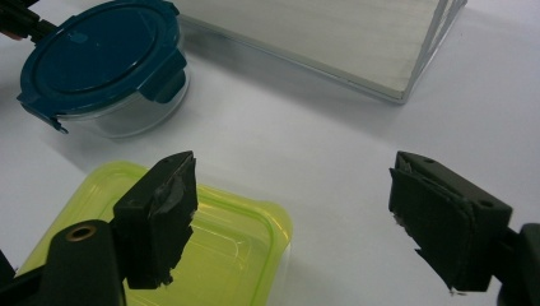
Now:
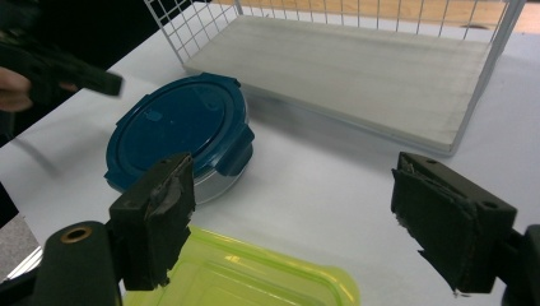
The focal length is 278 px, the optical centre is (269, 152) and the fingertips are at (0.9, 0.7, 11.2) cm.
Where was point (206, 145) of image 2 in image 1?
[132, 68]
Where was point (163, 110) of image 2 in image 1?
[89, 32]
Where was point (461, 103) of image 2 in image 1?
[417, 52]
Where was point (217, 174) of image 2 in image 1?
[142, 98]
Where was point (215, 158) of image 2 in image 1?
[140, 81]
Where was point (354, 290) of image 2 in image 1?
[288, 225]
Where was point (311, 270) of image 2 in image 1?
[247, 206]
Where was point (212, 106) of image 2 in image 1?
[143, 30]
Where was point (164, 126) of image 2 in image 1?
[89, 49]
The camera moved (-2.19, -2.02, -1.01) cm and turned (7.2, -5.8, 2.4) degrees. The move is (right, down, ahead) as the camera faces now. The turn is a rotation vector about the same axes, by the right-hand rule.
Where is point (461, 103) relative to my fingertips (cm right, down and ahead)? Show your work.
In image 1: (417, 52)
Lens distortion: small
Without the rotation = (417, 52) rotated by (-7.2, 5.8, -2.4) degrees = (445, 79)
Parallax in y = 79 - 103 = -24 px
Pixels from centre = 79 - 152 = -73 px
Depth = (focal length · move down - pixels from centre · move ahead) / parallax = (278 · (-2.02) - (-73) · (-1.01)) / (-24) = (-561.56 - 73.73) / (-24) = -635.29 / (-24) = 26.5 cm
Right of the camera ≈ 18.5 cm
Down from the camera ≈ -4.7 cm
Offset = (right, down, depth) - fingertips = (18.5, -4.7, 26.5) - (0.9, 0.7, 11.2) = (17.6, -5.4, 15.3) cm
If I closed now, would that point be between the fingertips? no
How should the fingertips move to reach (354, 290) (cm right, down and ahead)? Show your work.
In image 1: (288, 225)
Lens distortion: small
Without the rotation = (288, 225) rotated by (-7.2, 5.8, -2.4) degrees = (322, 264)
Parallax in x = 322 - 354 = -32 px
Pixels from centre = 322 - 269 = 53 px
Depth = (focal length · move right - pixels from centre · move ahead) / parallax = (278 · (-2.19) - 53 · (-1.01)) / (-32) = (-608.82 - (-53.53)) / (-32) = -555.29 / (-32) = 17.4 cm
Right of the camera = (x - centre x) · depth / focal length = (354 - 269) · 17.4 / 278 = 5.3 cm
Down from the camera = (y - centre y) · depth / focal length = (290 - 152) · 17.4 / 278 = 8.6 cm
Offset = (right, down, depth) - fingertips = (5.3, 8.6, 17.4) - (0.9, 0.7, 11.2) = (4.4, 7.9, 6.2) cm
If I closed now, would that point be between the fingertips? no
